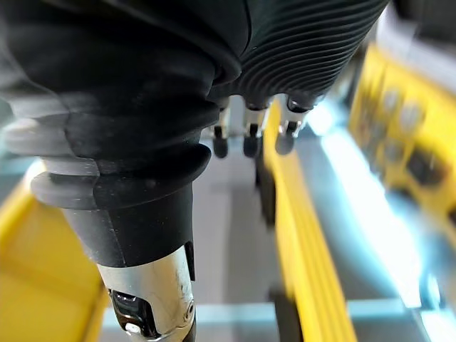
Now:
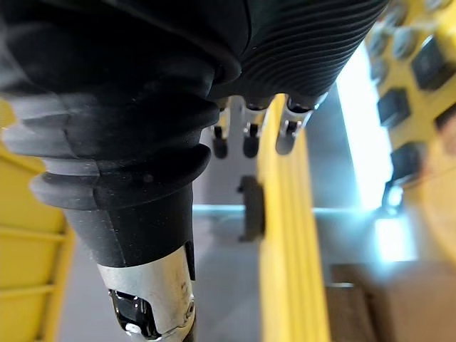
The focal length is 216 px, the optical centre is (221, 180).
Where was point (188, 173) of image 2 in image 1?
on the gripper
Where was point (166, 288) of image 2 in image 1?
on the gripper
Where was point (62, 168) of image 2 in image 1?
on the gripper
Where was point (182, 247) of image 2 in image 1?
on the gripper
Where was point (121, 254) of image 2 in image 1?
on the gripper
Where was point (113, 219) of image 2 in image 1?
on the gripper
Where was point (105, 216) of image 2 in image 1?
on the gripper
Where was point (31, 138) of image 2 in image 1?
on the gripper
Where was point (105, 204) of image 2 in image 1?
on the gripper
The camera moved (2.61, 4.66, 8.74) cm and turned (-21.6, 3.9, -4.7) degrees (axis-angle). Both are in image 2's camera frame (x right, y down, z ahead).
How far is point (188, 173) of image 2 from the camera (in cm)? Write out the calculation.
Same point in image 1: it moves with the camera, so can't triangulate
Estimated depth ≈ 6.3 cm
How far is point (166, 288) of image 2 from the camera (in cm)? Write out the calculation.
Same point in image 1: it moves with the camera, so can't triangulate
Estimated depth ≈ 8.4 cm
